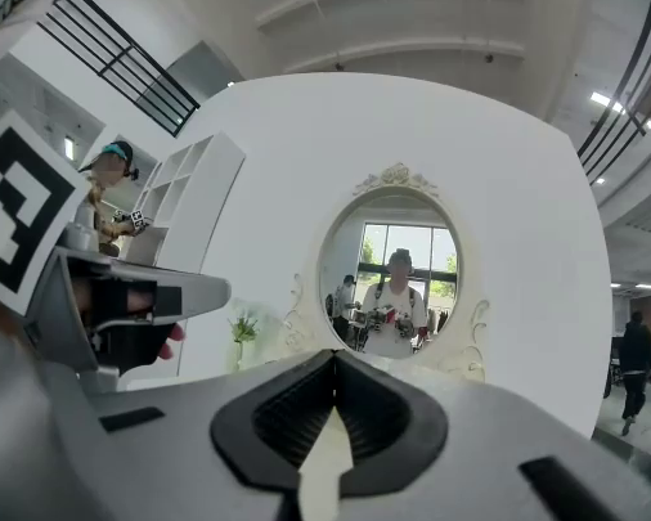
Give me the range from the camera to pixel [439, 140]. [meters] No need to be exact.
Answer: About 0.63 meters
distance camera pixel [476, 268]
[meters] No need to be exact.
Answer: About 0.46 meters
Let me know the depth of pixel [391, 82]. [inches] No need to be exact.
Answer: About 34 inches
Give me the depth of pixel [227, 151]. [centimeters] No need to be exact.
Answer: About 104 centimeters
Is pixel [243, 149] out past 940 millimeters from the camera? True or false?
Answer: True
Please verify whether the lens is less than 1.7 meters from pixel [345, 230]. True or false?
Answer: True
